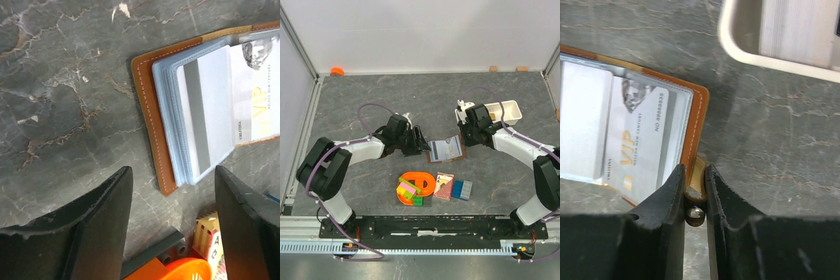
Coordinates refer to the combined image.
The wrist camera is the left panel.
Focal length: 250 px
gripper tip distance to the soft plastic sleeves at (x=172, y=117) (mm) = 36
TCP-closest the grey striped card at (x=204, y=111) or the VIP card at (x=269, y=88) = grey striped card
